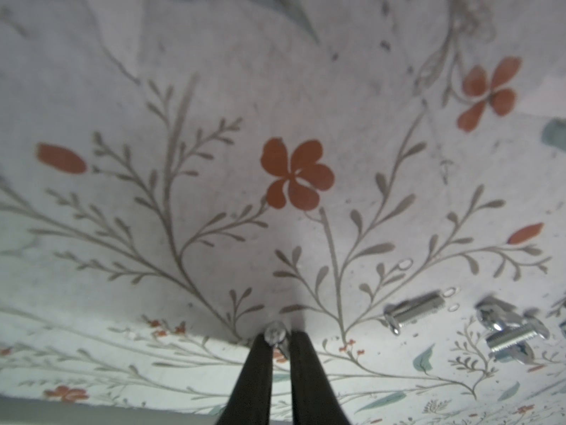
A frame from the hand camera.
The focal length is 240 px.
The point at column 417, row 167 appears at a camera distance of six centimetres.
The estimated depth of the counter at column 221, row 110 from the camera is five centimetres.
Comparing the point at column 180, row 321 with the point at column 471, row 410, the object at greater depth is the point at column 471, row 410.
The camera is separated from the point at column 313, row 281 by eight centimetres.
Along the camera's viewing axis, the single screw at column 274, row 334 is nine centimetres out.
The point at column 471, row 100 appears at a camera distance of five centimetres.
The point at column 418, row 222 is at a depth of seven centimetres.
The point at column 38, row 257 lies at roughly six centimetres from the camera.
